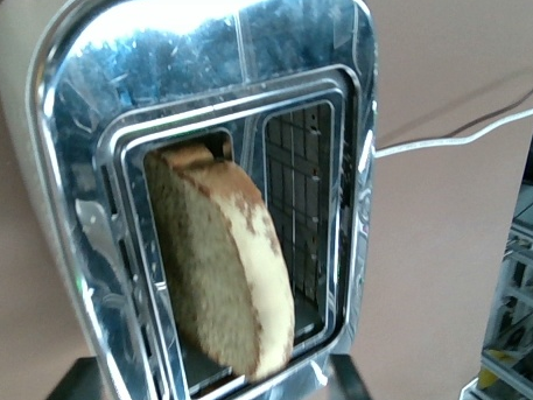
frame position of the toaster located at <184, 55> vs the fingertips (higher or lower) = higher
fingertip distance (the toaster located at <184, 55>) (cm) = 11.1
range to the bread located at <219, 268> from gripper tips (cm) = 3.7
